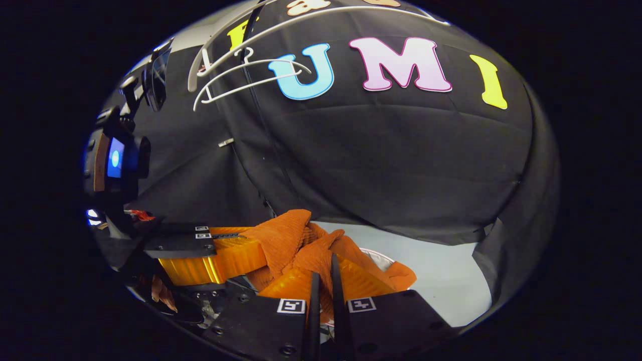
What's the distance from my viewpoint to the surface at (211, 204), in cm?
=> 94.8 cm
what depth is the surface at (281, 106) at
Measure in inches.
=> 27.2 in
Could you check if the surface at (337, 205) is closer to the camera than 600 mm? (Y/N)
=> N
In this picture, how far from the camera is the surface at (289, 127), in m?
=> 0.771 m
